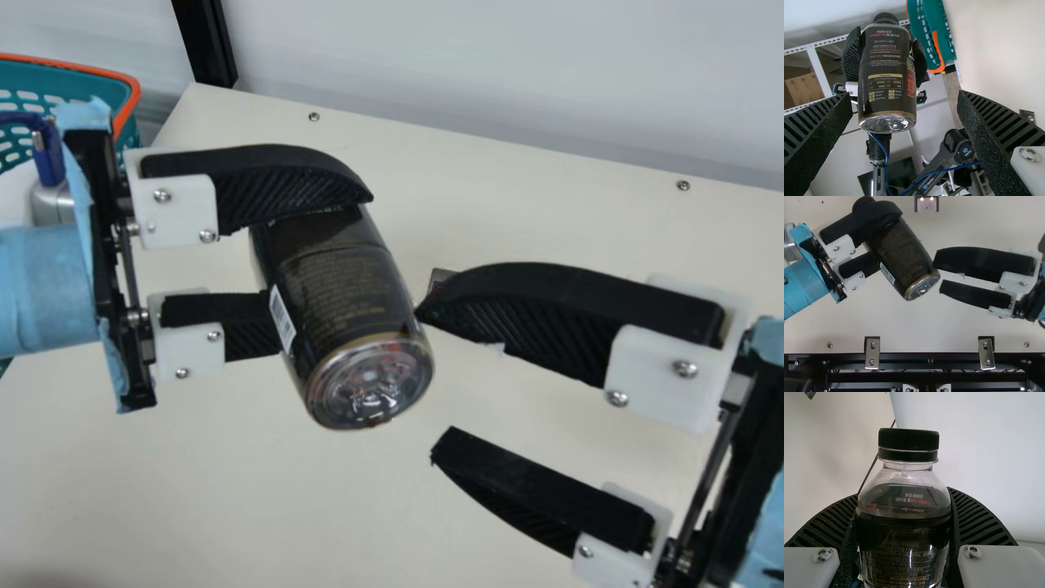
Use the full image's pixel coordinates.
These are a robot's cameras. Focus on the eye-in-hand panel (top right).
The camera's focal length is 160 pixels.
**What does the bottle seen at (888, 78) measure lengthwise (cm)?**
roughly 12.7 cm

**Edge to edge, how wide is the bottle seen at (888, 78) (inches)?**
roughly 2.4 in

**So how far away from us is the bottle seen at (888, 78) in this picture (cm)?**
roughly 15.9 cm

